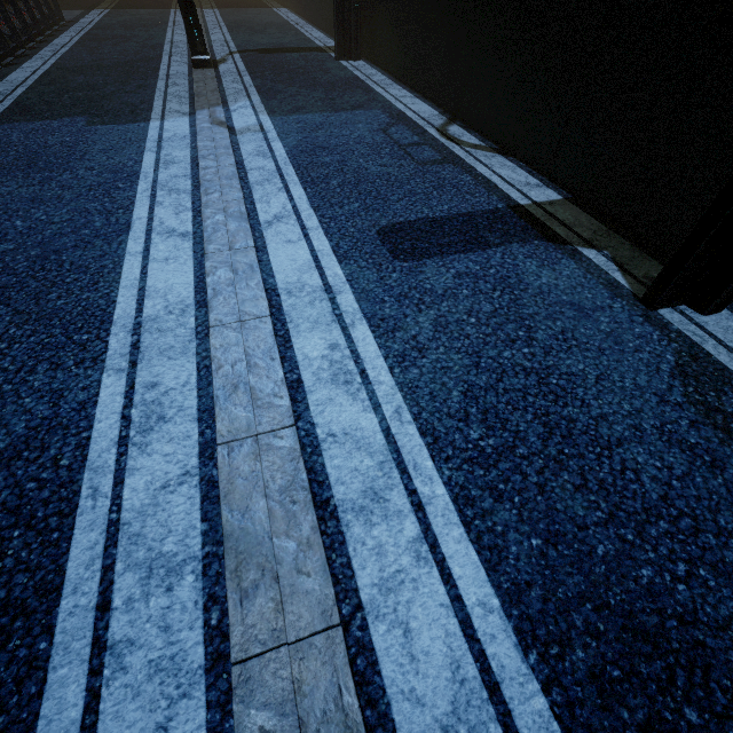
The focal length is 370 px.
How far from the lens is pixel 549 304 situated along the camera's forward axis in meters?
3.67

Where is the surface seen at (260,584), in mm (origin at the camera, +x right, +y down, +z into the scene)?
(-578, 1191, 2000)

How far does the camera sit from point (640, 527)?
7.41 feet

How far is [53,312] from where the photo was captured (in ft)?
11.3

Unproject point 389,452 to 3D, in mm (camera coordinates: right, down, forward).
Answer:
(164, 603, 2557)

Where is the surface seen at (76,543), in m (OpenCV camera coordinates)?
(-1.69, 1.03, 2.14)

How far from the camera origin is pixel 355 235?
4.46 meters

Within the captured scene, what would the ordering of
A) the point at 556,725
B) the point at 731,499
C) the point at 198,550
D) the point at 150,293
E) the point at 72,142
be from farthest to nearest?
the point at 72,142, the point at 150,293, the point at 731,499, the point at 198,550, the point at 556,725

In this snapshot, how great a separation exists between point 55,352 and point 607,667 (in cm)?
436

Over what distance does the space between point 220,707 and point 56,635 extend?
36.5 inches

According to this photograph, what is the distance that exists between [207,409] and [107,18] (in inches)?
885

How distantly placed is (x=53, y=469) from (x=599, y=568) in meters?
3.47

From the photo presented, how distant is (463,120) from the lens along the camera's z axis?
7492 millimetres

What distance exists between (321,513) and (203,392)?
138 centimetres

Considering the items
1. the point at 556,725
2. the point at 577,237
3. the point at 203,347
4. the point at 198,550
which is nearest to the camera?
the point at 556,725

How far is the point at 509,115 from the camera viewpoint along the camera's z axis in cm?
612

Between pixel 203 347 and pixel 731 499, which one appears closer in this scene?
pixel 731 499

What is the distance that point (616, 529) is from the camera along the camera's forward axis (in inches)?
88.5

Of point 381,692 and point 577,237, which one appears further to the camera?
point 577,237

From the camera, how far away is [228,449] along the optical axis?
253 cm

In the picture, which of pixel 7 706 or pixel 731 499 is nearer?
pixel 7 706

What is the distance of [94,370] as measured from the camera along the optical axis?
2990 mm

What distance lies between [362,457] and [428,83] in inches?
359
